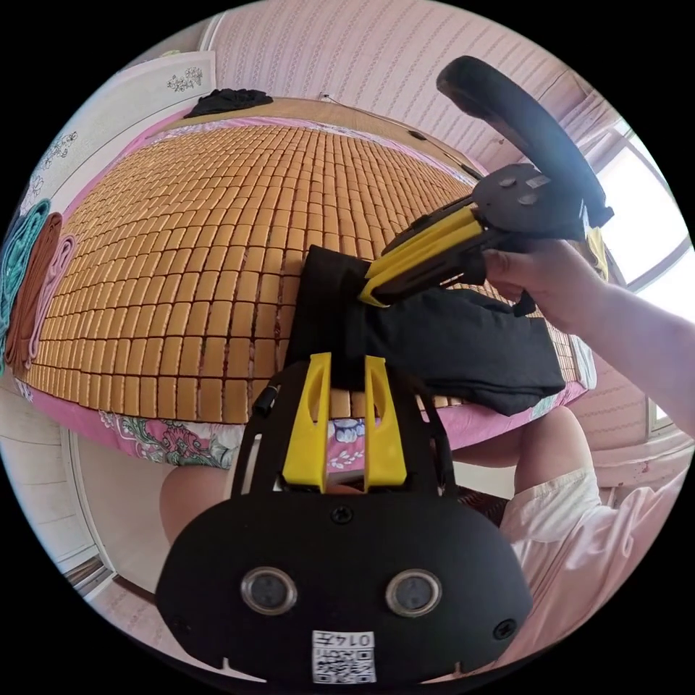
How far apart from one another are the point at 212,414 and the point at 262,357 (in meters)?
0.083

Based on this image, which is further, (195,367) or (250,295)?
(250,295)

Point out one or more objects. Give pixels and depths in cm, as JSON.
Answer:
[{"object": "bamboo mat", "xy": [217, 217], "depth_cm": 24.5}]

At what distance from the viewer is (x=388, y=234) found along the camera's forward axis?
34.2cm

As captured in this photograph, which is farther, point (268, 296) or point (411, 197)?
point (411, 197)

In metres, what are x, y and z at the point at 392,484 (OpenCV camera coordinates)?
(0.014, 0.044, 0.060)

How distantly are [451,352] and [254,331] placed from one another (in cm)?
25.8

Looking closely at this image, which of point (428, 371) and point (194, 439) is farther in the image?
point (428, 371)

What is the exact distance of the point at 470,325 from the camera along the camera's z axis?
287 mm

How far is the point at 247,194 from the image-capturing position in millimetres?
282

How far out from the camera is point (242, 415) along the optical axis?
0.617 ft

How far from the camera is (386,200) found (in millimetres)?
397

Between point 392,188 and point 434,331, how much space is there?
0.447m

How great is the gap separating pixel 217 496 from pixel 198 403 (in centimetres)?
11.2

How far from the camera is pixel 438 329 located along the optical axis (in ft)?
0.882

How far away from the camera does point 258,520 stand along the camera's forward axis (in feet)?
0.139

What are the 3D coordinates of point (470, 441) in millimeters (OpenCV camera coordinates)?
(213, 153, 306)

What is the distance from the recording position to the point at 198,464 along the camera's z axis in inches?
7.22
